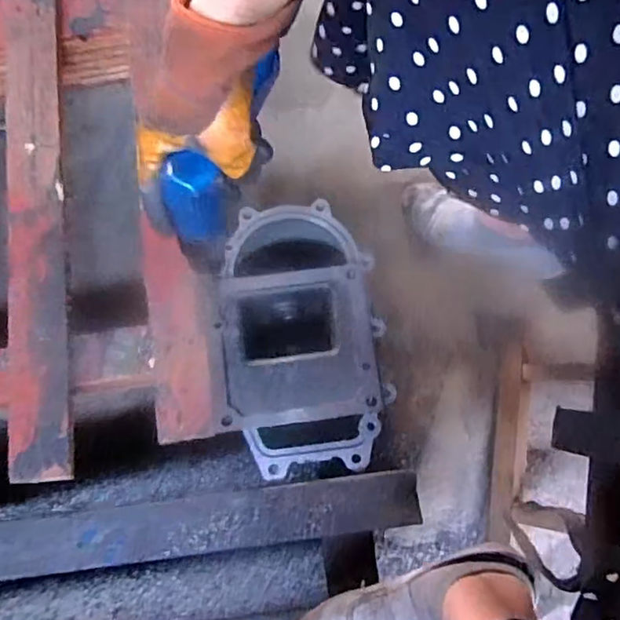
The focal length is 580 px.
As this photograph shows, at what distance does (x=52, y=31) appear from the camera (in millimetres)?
665

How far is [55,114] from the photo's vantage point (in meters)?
0.643

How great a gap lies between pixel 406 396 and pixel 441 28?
43.8 centimetres

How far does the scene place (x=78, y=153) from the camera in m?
0.768

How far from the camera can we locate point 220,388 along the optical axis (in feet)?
1.846

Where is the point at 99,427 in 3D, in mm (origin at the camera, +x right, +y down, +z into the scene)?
(-245, 136, 671)

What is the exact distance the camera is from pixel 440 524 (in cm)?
65.5

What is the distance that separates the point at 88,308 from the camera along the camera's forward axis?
2.027 ft

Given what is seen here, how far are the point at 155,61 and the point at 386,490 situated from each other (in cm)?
52.2

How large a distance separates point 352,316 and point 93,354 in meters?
0.273

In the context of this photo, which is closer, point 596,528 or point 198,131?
point 198,131

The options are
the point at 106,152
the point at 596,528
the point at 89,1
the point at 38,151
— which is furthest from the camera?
the point at 106,152

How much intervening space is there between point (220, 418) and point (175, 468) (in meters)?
0.149

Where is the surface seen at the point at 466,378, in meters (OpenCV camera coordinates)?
(0.186, 0.082, 0.686)

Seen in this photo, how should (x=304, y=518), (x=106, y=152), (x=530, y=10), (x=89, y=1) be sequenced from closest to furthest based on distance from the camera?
(x=530, y=10), (x=304, y=518), (x=89, y=1), (x=106, y=152)

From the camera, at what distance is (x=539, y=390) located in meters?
0.680

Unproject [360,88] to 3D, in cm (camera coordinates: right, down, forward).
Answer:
(5.1, -22.1, 57.6)

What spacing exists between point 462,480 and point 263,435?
258 millimetres

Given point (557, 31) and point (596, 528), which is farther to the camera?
point (596, 528)

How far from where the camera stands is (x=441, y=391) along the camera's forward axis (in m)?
0.683

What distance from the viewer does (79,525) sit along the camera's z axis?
1.778 feet

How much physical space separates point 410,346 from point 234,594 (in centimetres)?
34.4

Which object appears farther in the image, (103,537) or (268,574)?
(268,574)
